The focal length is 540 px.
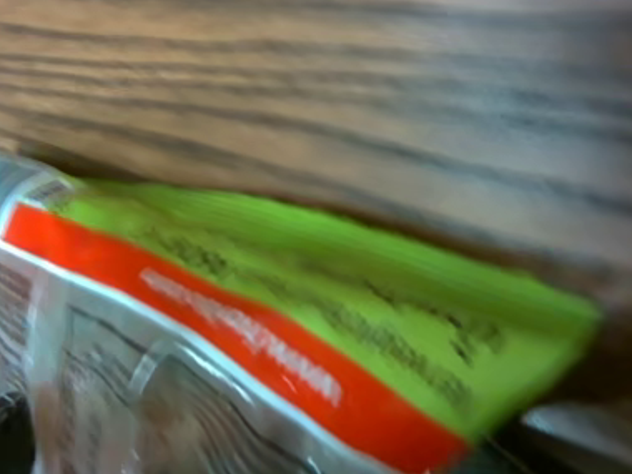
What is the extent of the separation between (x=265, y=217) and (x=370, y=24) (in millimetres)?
40

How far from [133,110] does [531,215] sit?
0.085m

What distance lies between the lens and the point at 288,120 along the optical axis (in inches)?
4.05

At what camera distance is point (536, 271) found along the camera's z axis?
9.0 centimetres

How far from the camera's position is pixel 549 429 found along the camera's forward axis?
3.74 inches

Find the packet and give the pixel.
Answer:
(268, 328)

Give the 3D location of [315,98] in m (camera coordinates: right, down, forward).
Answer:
(0.000, -0.025, 0.100)

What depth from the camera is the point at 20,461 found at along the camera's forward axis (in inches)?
3.39

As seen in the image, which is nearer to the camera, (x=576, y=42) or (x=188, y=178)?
(x=576, y=42)

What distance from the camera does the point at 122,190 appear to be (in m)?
0.121

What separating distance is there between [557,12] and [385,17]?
0.025 meters

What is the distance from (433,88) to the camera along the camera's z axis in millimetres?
90

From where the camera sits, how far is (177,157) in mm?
117

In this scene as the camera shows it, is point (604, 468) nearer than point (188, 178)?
Yes

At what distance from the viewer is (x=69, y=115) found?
131mm

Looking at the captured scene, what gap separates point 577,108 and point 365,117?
0.032m

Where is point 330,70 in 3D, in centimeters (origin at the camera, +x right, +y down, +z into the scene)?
(0.2, -3.0, 9.7)
